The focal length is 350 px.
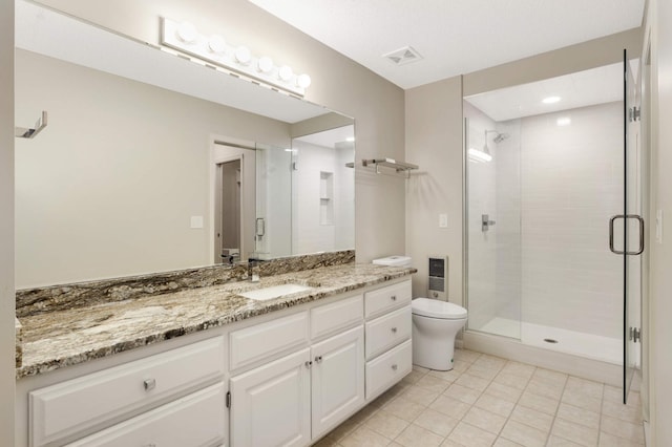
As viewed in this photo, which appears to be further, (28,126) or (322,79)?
(322,79)

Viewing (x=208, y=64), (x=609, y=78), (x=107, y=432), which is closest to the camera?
(x=107, y=432)

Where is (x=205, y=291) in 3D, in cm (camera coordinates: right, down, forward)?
(-66, 34, 177)

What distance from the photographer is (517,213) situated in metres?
3.42

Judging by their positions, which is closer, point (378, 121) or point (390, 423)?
point (390, 423)

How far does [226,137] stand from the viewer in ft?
6.45

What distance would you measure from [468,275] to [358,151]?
1.52 m

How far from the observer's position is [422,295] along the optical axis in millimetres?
3330

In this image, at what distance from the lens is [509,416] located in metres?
2.13

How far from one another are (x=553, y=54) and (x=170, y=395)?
3.31 m

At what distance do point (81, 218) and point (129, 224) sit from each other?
183mm

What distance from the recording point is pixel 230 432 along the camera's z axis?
134cm

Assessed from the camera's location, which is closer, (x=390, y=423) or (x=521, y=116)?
(x=390, y=423)

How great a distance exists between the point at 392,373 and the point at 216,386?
1335 mm

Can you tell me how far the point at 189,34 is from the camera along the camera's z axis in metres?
1.71

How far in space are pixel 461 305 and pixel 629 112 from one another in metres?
1.86

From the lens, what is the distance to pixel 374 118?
9.98 ft

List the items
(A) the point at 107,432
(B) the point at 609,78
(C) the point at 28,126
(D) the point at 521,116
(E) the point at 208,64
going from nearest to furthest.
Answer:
(A) the point at 107,432
(C) the point at 28,126
(E) the point at 208,64
(B) the point at 609,78
(D) the point at 521,116

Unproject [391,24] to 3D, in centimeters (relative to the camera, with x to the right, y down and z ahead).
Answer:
(36, -131, 230)

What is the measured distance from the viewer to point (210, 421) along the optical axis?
4.15 feet

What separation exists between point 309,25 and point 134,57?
1.17m

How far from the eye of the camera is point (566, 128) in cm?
347

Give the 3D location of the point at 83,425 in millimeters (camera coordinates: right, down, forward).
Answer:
(-709, 568, 977)
